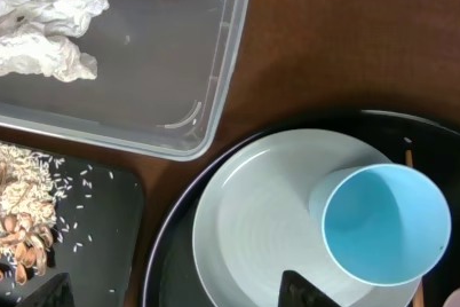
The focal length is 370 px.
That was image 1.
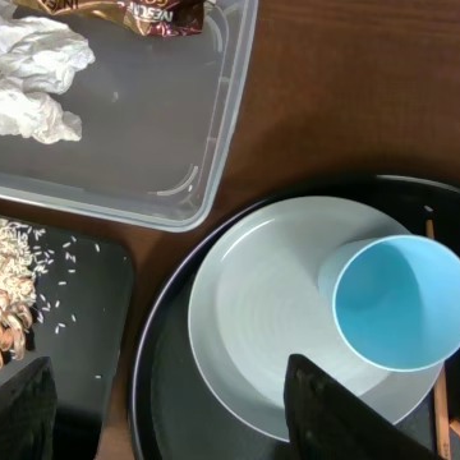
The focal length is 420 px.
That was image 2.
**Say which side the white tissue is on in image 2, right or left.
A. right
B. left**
B

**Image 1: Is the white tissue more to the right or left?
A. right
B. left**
B

